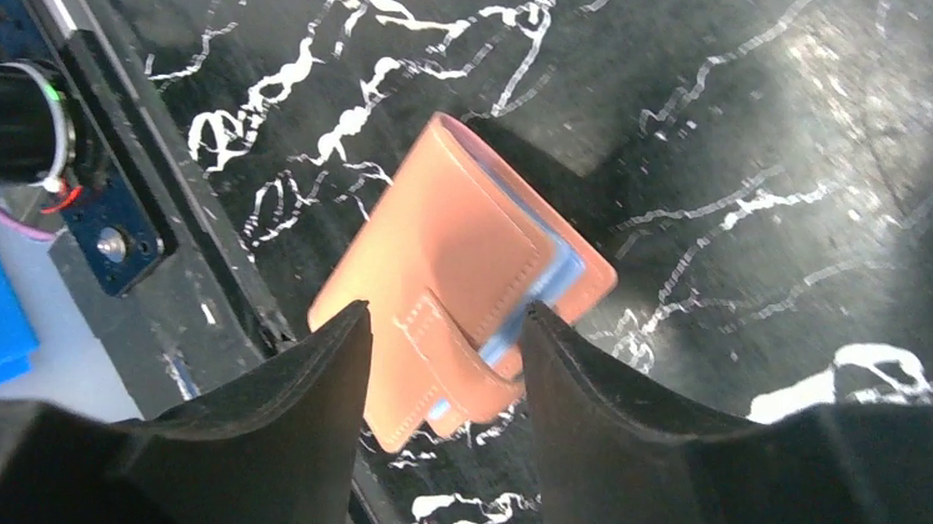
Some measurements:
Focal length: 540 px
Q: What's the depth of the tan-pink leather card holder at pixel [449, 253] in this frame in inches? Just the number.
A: 7
